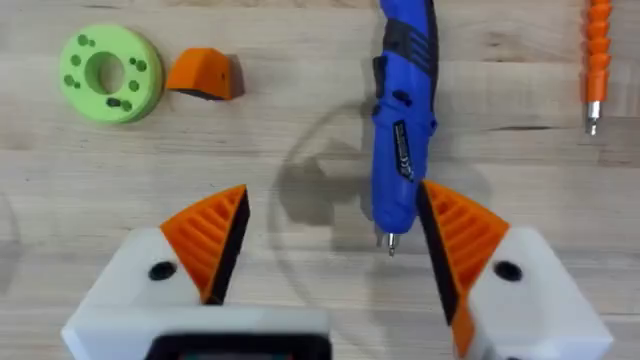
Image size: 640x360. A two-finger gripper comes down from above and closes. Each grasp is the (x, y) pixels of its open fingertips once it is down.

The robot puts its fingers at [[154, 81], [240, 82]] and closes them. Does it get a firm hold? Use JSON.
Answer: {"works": true}

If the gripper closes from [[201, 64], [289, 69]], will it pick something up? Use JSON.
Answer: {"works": false, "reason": "finger_hits_object"}

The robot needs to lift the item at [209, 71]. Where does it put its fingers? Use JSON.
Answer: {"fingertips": [[155, 71], [237, 73]]}

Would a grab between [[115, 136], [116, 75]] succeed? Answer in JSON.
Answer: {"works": true}

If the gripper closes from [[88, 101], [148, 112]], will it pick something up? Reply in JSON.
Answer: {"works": false, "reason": "too_narrow"}

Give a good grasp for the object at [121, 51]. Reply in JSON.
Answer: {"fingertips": [[117, 73], [128, 18]]}

